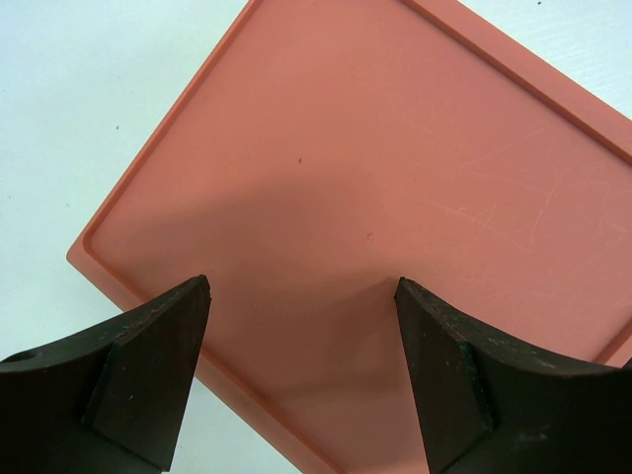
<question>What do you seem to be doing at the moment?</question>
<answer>Hovering over an empty reddish tray, task unclear</answer>
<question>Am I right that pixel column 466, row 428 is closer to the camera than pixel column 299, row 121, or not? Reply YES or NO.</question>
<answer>YES</answer>
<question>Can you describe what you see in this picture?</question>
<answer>My two black gripper fingers are above a flat, reddish-orange tray-like object with raised edges, which appears empty and rests on a pale, speckled surface.</answer>
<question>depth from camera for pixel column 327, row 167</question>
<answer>roughly 156 millimeters</answer>
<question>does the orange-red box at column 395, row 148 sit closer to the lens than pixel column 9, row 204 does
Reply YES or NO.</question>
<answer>YES</answer>
